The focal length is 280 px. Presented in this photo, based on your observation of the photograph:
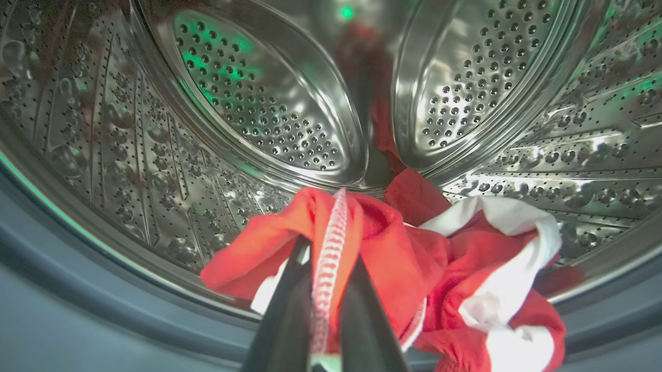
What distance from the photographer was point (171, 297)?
18.4cm

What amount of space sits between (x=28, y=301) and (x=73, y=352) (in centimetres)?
3.3

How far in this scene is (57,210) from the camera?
0.498 ft

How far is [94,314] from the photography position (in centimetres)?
14.4

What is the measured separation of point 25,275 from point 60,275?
0.059 ft

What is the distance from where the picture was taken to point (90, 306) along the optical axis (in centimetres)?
14.5

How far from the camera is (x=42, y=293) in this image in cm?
12.6

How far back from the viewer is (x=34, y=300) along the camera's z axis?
121 millimetres

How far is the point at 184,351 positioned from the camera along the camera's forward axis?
0.167 metres

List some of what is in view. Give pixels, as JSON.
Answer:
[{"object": "clothes", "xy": [409, 257]}]

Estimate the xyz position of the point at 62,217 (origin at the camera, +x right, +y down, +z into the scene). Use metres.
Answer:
(-0.160, 0.019, 0.154)

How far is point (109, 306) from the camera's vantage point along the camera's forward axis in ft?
0.502

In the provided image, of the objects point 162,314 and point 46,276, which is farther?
point 162,314

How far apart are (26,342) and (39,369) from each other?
1.3 cm

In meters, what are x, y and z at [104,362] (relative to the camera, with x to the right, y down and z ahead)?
(-0.119, 0.093, 0.136)

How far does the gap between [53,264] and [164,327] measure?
73 millimetres
